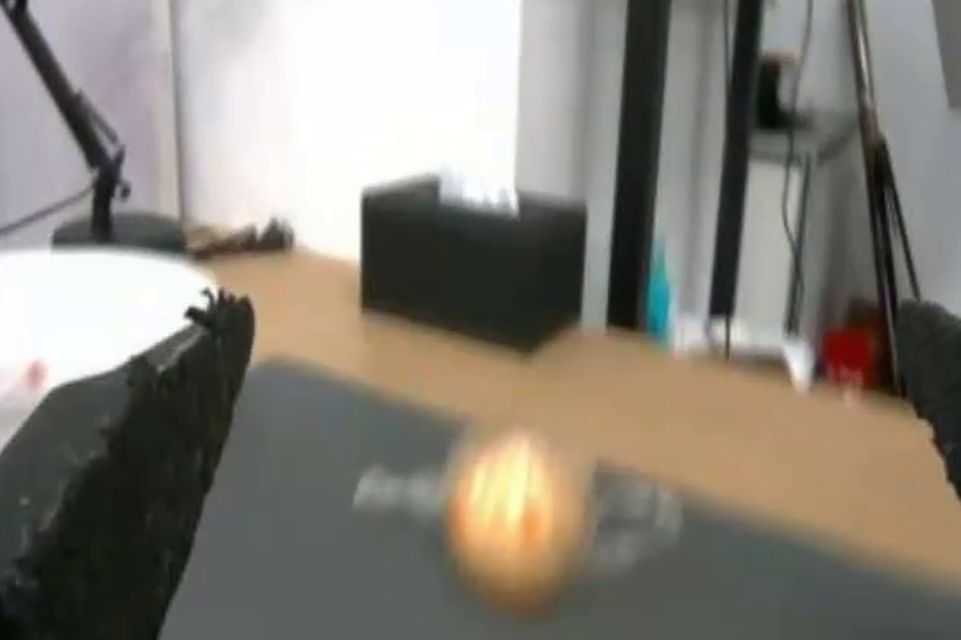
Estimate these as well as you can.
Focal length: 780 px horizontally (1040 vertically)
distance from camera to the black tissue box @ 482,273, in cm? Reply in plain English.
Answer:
Looking through the camera, the black tissue box @ 482,273 is about 73.8 centimetres away.
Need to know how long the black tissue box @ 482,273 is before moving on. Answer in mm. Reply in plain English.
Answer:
A ruler laid along the black tissue box @ 482,273 would read about 229 millimetres.
